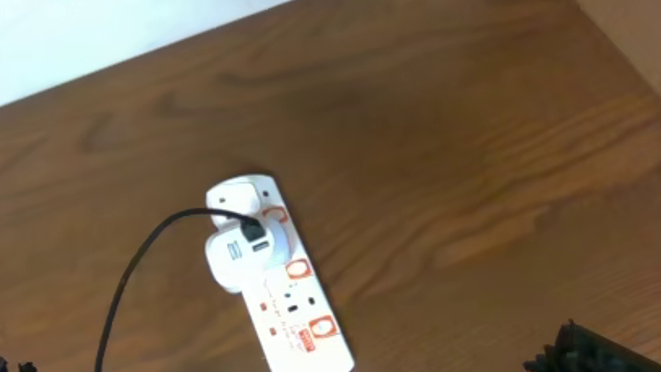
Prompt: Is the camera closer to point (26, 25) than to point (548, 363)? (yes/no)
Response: no

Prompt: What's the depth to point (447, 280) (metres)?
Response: 0.494 meters

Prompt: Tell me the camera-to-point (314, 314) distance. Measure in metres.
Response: 0.453 meters

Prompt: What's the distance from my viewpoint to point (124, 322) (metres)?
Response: 0.465 meters

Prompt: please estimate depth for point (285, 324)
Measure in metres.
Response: 0.444 meters

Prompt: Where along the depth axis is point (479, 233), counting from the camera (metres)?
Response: 0.515 meters

